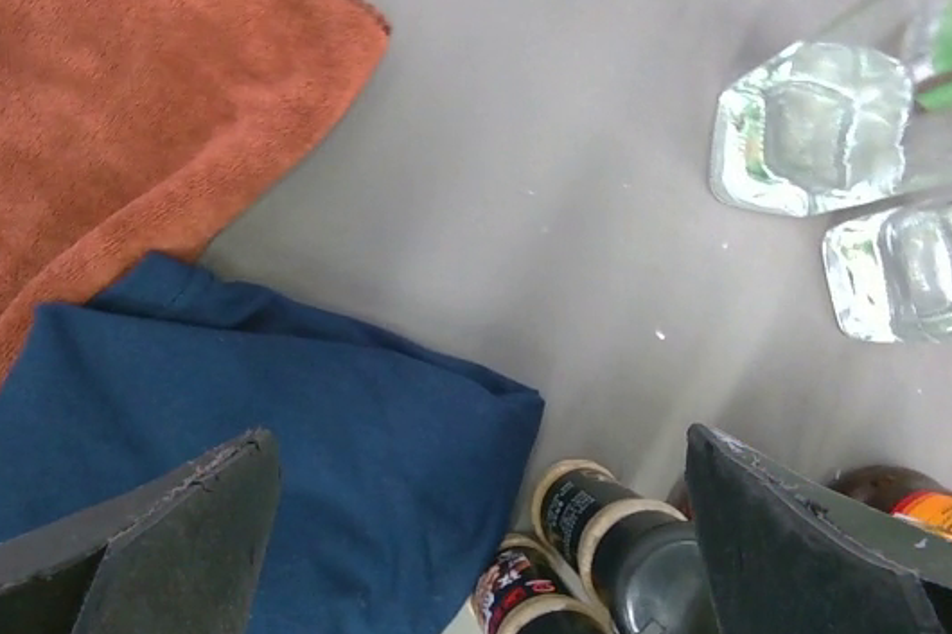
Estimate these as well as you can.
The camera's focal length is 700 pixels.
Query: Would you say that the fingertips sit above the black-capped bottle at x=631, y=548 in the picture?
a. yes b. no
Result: a. yes
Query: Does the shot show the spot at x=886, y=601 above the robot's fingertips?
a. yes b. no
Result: b. no
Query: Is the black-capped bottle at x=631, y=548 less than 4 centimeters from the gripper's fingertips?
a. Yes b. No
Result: b. No
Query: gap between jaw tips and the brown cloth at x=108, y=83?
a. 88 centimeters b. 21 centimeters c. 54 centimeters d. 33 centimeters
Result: b. 21 centimeters
